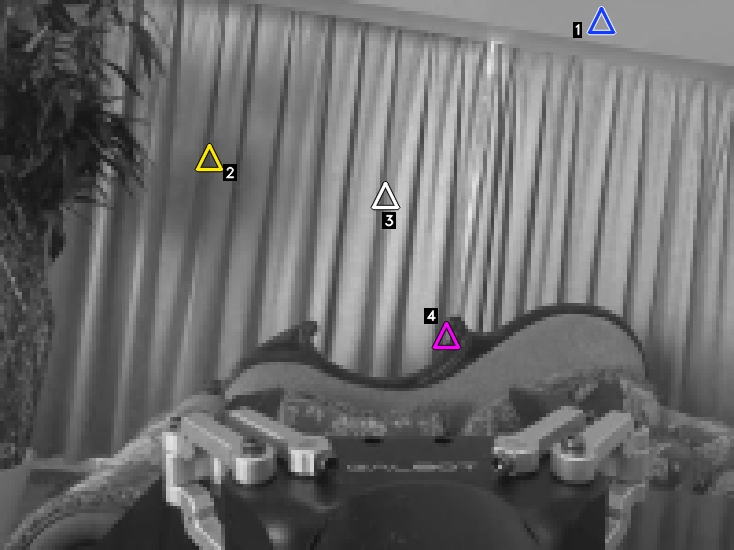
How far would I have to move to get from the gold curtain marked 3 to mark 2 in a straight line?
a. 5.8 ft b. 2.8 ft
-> b
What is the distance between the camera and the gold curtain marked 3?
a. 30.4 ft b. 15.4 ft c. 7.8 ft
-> c
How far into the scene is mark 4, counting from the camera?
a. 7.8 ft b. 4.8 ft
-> a
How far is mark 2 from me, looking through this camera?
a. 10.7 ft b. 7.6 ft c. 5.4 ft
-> b
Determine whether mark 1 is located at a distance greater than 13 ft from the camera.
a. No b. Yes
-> a
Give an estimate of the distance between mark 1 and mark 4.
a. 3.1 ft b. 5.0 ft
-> b
